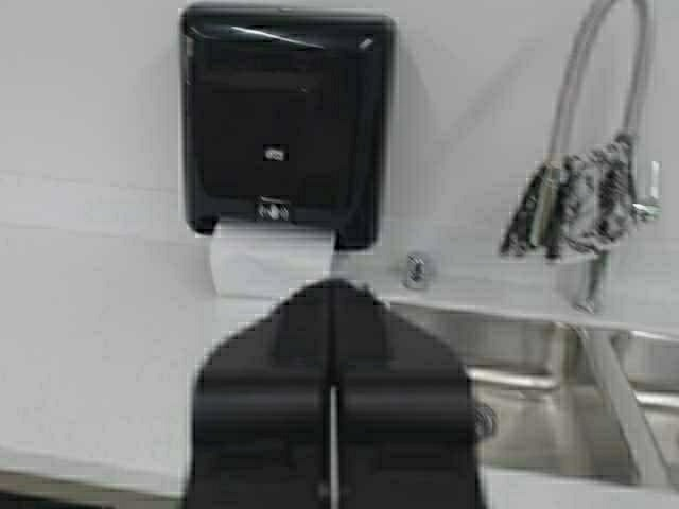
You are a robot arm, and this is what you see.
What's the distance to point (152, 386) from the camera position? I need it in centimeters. Roughly 87.7 centimeters.
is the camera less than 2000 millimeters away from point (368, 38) Yes
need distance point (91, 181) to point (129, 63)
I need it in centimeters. Roughly 22.5 centimeters in a straight line.
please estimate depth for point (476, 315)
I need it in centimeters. I'd estimate 110.8 centimeters.
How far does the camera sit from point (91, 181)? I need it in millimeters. Close to 1233 millimeters.
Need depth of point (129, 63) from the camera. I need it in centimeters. That's 113.6 centimeters.
